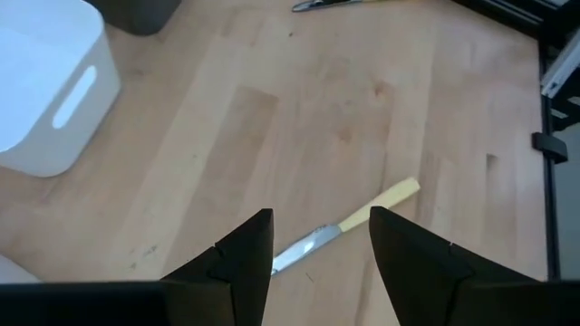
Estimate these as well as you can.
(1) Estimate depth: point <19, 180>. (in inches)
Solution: 9.8
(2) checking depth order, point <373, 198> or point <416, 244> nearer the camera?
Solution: point <416, 244>
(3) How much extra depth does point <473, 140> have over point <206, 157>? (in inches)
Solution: 3.2
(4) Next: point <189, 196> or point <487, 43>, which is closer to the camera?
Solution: point <189, 196>
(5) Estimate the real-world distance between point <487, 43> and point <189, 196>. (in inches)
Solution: 18.6
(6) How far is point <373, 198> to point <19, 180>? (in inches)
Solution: 13.0
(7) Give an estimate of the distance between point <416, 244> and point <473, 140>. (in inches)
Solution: 14.4
